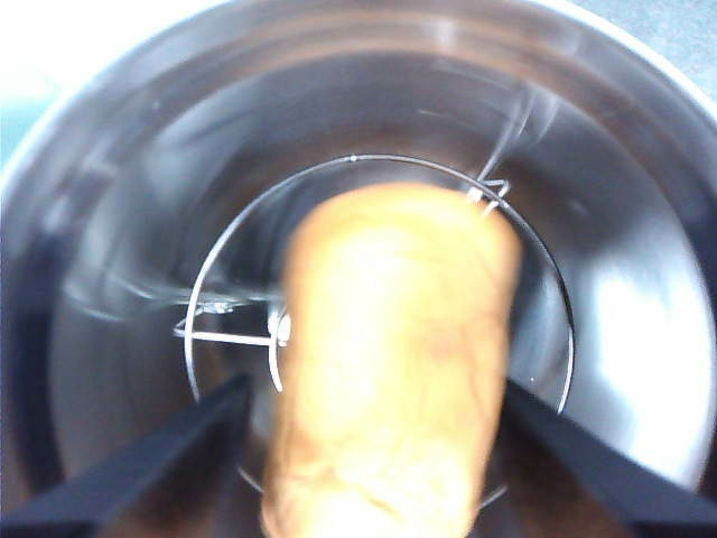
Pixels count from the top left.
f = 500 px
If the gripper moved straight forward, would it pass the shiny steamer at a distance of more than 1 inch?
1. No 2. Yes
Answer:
2
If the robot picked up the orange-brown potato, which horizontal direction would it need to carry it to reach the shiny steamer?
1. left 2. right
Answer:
2
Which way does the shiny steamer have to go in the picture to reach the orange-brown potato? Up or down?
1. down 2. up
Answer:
1
